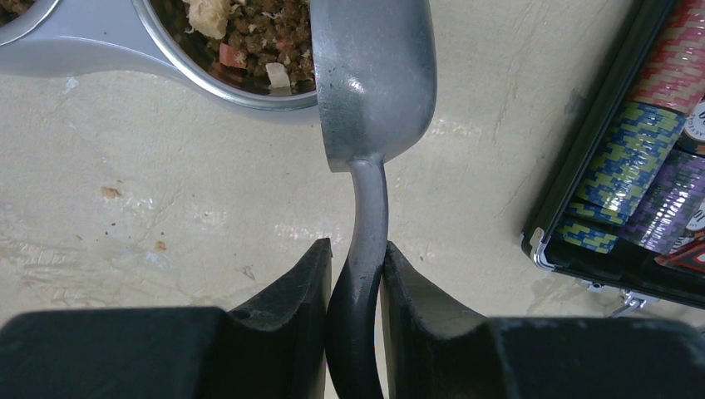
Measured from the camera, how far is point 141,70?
22.3 centimetres

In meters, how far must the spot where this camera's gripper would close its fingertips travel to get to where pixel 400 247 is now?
0.140

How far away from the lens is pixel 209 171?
251mm

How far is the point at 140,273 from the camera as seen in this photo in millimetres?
275

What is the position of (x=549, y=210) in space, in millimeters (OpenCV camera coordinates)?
(134, 4, 252)

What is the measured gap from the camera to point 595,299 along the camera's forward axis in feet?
1.045

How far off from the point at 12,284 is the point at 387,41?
0.333 metres

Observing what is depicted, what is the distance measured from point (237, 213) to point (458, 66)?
0.607ft

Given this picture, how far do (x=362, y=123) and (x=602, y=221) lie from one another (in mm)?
220

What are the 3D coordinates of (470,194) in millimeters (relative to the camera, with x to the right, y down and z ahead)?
(84, -7, 273)

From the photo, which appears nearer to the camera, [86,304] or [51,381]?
[51,381]

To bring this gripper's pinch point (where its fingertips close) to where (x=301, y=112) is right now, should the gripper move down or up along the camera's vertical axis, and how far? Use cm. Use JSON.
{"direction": "up", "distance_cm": 7.7}

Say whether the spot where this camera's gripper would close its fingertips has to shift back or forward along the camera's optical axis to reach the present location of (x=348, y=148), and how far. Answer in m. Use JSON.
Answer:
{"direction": "back", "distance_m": 0.029}

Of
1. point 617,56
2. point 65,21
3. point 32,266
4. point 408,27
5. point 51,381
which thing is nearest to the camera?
point 51,381

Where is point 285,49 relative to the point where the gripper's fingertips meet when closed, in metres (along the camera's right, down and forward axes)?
(-0.038, -0.109, 0.045)

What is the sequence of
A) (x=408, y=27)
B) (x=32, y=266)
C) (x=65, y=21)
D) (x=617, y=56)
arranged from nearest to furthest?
1. (x=408, y=27)
2. (x=65, y=21)
3. (x=617, y=56)
4. (x=32, y=266)

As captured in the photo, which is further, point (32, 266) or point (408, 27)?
point (32, 266)

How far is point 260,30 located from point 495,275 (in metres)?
0.251

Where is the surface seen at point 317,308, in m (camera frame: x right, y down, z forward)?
(-0.011, 0.028, 0.096)

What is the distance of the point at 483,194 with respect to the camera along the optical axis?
273mm

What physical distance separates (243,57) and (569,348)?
8.01 inches

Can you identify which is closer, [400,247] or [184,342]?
[184,342]

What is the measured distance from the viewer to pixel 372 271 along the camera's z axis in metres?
0.118

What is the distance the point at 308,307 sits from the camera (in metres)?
0.082

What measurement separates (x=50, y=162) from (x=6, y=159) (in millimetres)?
27

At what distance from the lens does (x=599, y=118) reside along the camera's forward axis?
9.00 inches

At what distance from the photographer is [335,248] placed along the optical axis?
11.03 inches
